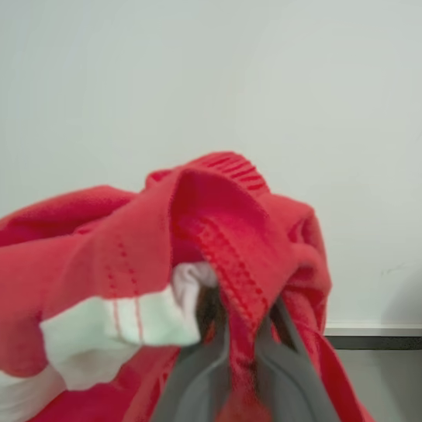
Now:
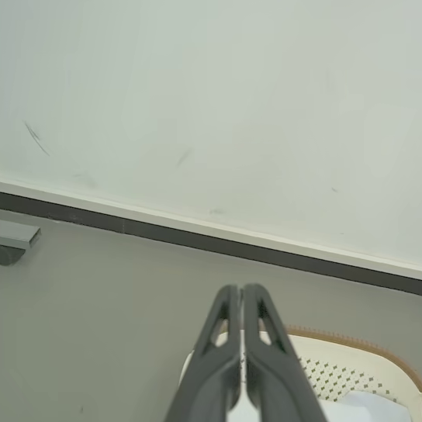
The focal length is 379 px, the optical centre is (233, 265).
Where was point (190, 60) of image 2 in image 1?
[74, 174]
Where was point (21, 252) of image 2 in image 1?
out of view
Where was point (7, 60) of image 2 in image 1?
out of view
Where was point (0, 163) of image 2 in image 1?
out of view
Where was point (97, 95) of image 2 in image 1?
out of view
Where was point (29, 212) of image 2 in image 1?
out of view
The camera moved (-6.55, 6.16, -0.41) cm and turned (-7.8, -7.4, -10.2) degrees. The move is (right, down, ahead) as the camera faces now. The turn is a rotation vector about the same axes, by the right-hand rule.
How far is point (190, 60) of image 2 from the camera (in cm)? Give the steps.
Same point in image 1: (74, 174)
Lens distortion: small
With the camera's turn undone = (74, 174) rotated by (7.8, 7.4, 10.2) degrees = (146, 100)
Disparity in x = 146 - 190 = -44 px
Pixels from centre = 146 - 233 = -87 px
Depth = (focal length · move right - pixels from centre · move ahead) / disparity = (379 · (-6.55) - (-87) · (-0.41)) / (-44) = (-2482.45 - 35.67) / (-44) = -2518.12 / (-44) = 57.2 cm
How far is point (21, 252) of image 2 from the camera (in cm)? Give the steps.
Same point in image 1: out of view, so can't triangulate
Depth by eye ≈ 66.4 cm
